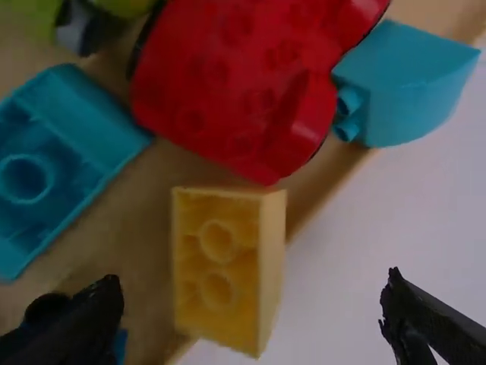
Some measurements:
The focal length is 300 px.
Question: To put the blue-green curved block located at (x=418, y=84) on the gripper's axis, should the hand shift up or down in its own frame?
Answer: up

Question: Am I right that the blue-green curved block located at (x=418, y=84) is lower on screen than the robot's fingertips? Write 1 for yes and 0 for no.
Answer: 0

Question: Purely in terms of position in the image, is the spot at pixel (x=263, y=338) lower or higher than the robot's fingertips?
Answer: lower

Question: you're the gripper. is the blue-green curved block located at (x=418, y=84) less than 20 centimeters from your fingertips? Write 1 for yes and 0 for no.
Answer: 1

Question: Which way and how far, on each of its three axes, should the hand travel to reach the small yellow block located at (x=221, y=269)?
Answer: left by 0.9 centimeters, up by 1.1 centimeters, back by 0.1 centimeters

